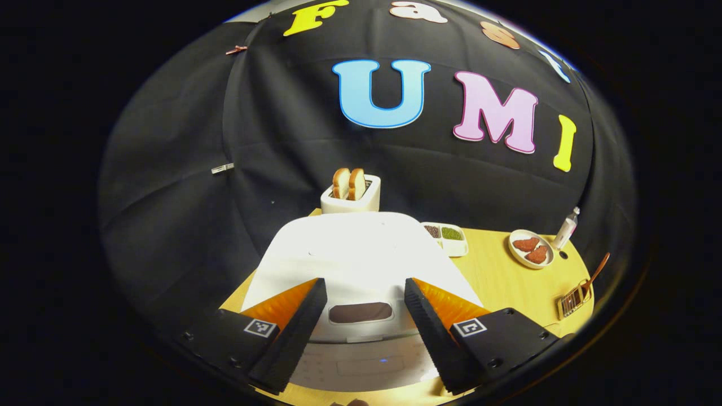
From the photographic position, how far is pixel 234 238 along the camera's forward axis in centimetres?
68.7

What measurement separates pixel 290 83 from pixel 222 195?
0.590 metres

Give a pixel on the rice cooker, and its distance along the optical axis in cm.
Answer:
[361,254], 22.6 cm

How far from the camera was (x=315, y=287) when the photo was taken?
0.133 metres

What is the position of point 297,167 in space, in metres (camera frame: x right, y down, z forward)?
(-0.250, -0.179, 0.664)

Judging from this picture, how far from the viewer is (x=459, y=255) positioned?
1.404ft

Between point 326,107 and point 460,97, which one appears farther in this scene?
point 326,107

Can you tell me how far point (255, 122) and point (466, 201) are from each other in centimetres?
89.7

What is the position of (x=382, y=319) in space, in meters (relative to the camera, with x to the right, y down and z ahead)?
(0.020, 0.116, 0.133)

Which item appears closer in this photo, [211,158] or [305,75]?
[305,75]

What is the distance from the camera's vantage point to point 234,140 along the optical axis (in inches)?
22.68

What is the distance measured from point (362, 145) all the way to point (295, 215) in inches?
18.04

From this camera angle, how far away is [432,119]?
48.1 centimetres

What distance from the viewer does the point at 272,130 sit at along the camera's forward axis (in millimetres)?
586

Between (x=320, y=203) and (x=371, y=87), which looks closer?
(x=371, y=87)

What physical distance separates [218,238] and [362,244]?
2.416ft

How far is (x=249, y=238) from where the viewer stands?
76.7cm

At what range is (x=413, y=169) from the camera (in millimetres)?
585
